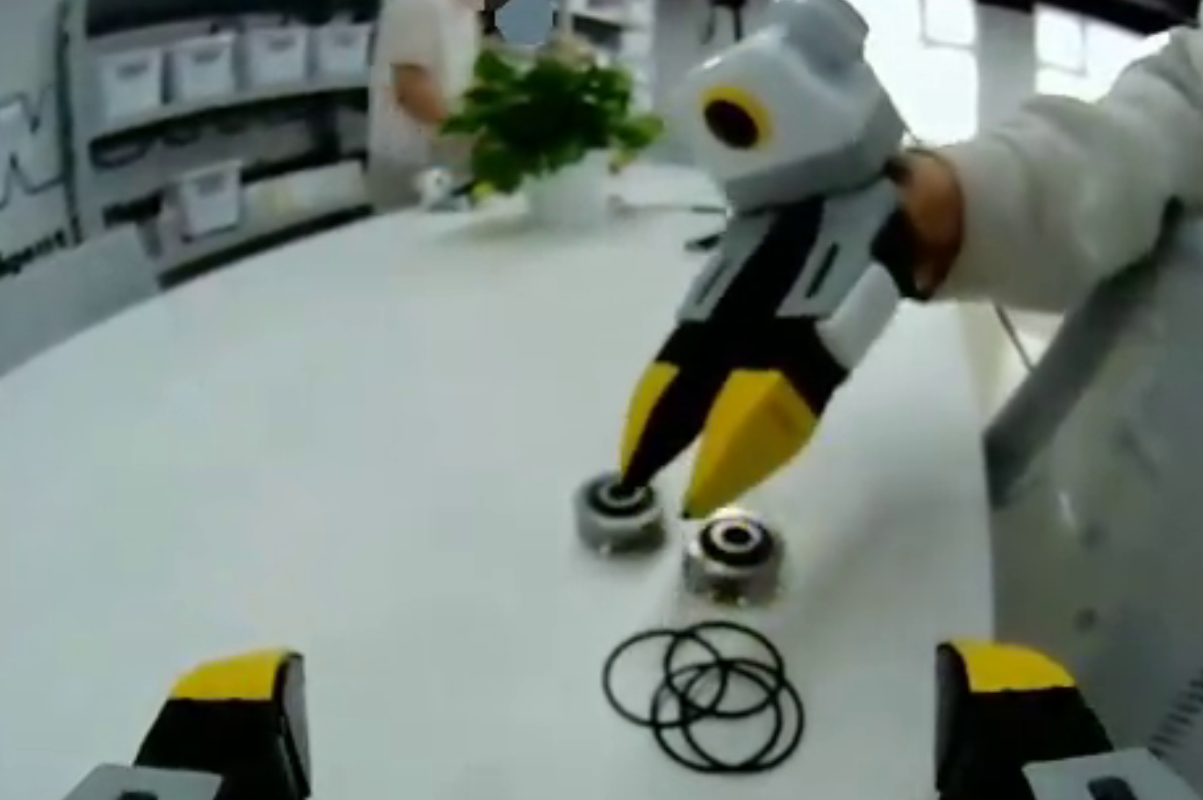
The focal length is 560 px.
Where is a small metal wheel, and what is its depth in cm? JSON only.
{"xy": [619, 519], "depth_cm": 23.2}
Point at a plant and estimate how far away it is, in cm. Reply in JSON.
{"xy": [533, 117], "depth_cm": 76.8}
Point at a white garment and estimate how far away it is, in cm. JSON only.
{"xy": [427, 27], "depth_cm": 117.7}
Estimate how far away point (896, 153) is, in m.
0.190
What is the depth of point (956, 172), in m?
0.192
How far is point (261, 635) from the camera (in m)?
0.190
